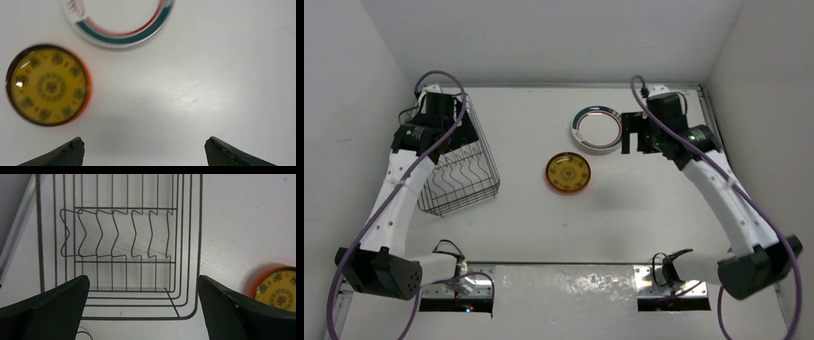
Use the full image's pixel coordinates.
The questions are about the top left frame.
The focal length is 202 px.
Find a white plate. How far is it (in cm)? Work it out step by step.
Location: (118, 11)
Edges: (66, 17), (167, 17)
Apparent span = 167 - 66 = 101 px
Actual span ~ 19.5 cm
Depth = focal length * actual span / apparent span = 202 * 19.5 / 101 = 39.0 cm
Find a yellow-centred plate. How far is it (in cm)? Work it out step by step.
Location: (47, 84)
Edges: (7, 92), (88, 78)
Apparent span = sqrt((88 - 7)**2 + (92 - 78)**2) = 82 px
Actual span ~ 15.5 cm
Depth = focal length * actual span / apparent span = 202 * 15.5 / 82 = 38.2 cm
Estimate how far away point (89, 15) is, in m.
0.38
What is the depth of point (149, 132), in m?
0.40
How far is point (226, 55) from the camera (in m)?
0.39
